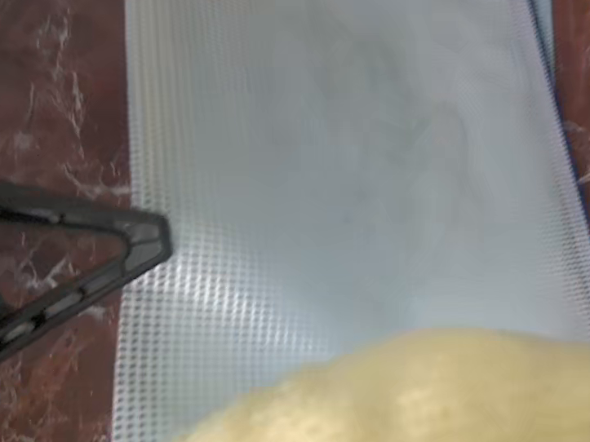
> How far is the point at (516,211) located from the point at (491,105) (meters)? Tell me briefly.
The point at (516,211) and the point at (491,105) sit about 0.072 m from each other.
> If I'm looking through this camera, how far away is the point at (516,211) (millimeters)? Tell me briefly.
Relative to the camera, the point at (516,211) sits at a depth of 331 mm.
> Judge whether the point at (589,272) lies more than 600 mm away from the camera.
Nope
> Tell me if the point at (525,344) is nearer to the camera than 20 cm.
Yep
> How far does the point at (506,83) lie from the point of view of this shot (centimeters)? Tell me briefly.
In camera coordinates, the point at (506,83) has a depth of 35.1 cm.
